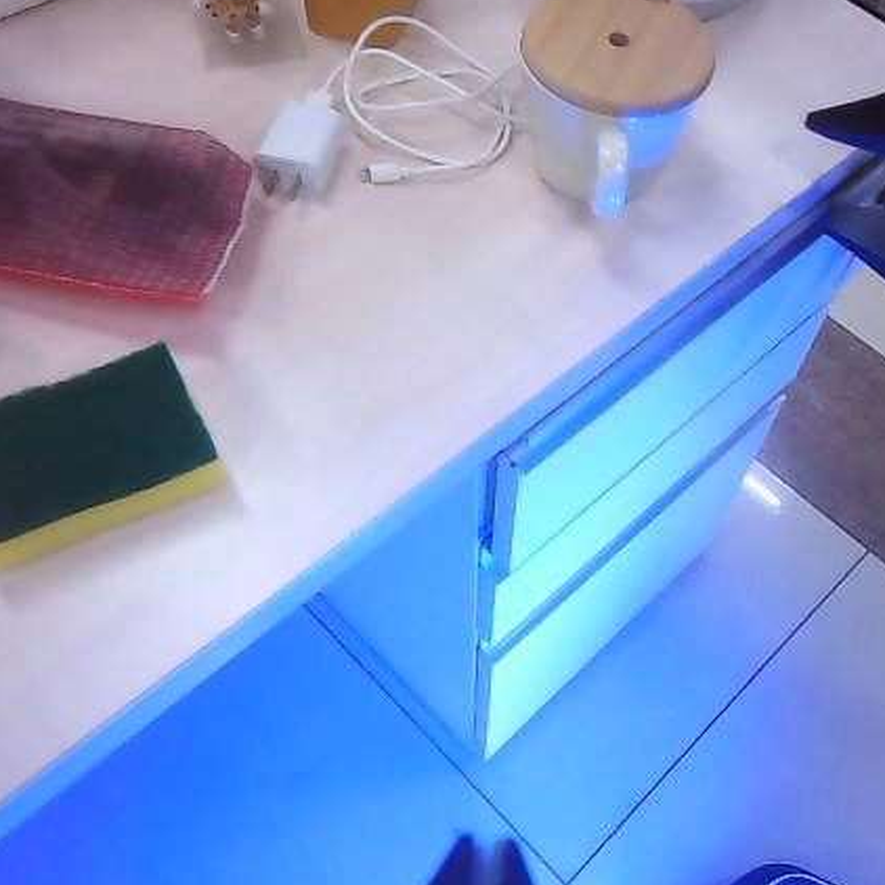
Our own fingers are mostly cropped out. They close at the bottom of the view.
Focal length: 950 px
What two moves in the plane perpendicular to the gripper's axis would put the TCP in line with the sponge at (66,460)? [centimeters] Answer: Left: 21.0 cm, down: 11.1 cm
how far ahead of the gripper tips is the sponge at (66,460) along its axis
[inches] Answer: 11.4 in
